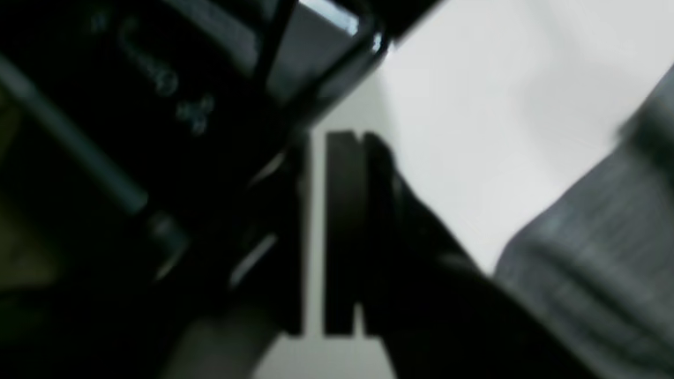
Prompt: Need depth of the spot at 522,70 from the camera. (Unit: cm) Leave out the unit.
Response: 34.7

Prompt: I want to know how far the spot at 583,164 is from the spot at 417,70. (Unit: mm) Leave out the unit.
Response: 127

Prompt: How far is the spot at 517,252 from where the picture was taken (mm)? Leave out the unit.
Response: 282

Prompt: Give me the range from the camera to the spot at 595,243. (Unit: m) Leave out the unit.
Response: 0.287

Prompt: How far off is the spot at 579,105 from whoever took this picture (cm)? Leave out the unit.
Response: 33.4

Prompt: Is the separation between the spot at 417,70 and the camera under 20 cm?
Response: No

